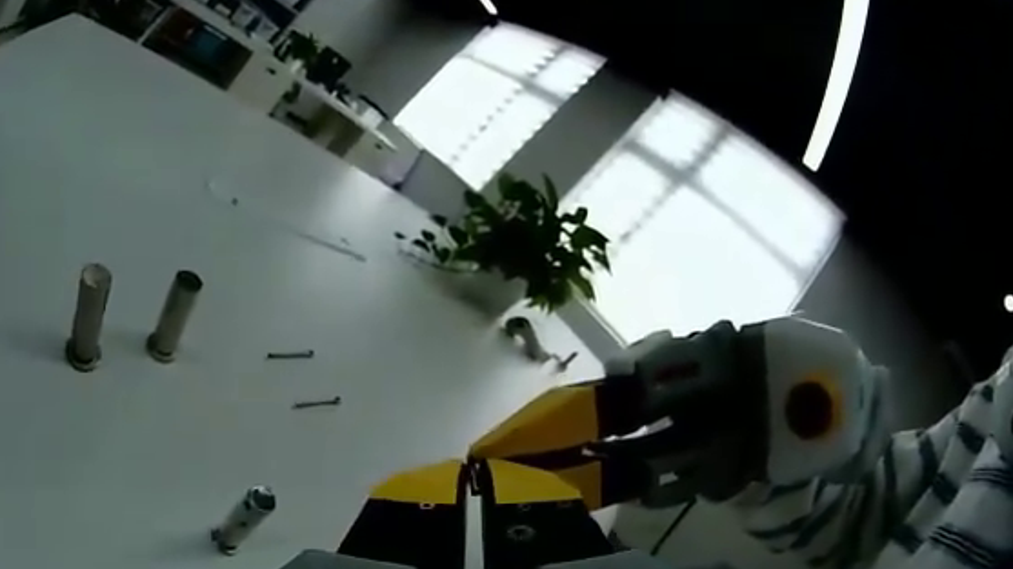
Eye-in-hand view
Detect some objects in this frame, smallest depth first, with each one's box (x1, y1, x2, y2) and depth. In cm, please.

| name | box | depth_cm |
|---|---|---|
| metal cylinder | [211, 485, 276, 554] | 12.7 |
| metal cylinder | [147, 271, 204, 364] | 18.4 |
| green potted plant | [411, 175, 609, 314] | 92.5 |
| metal cylinder | [504, 316, 551, 362] | 97.4 |
| white cabinet | [229, 53, 295, 115] | 220.1 |
| green potted plant | [278, 31, 322, 65] | 251.7 |

